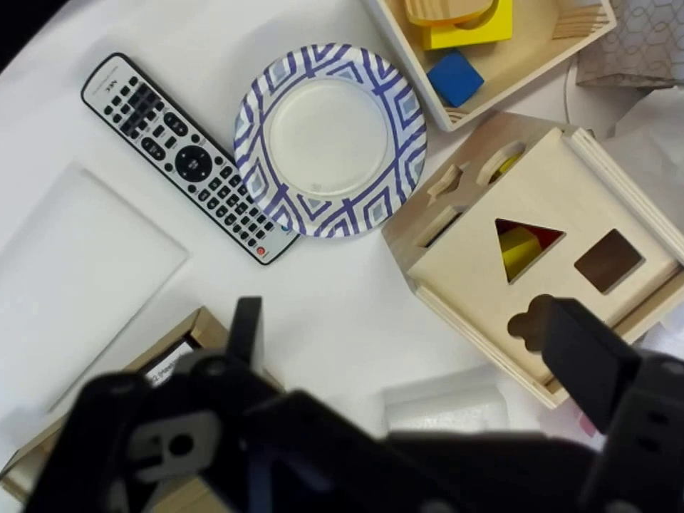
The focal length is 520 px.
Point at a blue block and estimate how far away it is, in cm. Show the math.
Location: (454, 76)
Endpoints: (438, 61), (470, 98)
Apparent span = √((470 − 438)² + (98 − 61)²) = 49 px
Real span ≈ 3.7 cm
Distance from the camera = focal length × real span ÷ apparent span = 520 × 3.7 ÷ 49 = 39.3 cm
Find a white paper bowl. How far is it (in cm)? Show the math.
Location: (330, 135)
Endpoints: (323, 45), (337, 236)
Apparent span = √((337 − 323)² + (236 − 45)²) = 192 px
Real span ≈ 14.8 cm
Distance from the camera = focal length × real span ÷ apparent span = 520 × 14.8 ÷ 192 = 40.1 cm
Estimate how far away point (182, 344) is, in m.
0.453
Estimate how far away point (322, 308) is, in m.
0.481
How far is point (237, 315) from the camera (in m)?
0.141
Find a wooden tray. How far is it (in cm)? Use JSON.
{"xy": [578, 32], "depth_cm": 37.4}
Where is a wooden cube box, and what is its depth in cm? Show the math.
Location: (464, 274)
Endpoints: (456, 329), (624, 172)
Apparent span = √((624 − 456)² + (329 − 172)²) = 230 px
Real span ≈ 14.2 cm
Distance from the camera = focal length × real span ÷ apparent span = 520 × 14.2 ÷ 230 = 32.1 cm
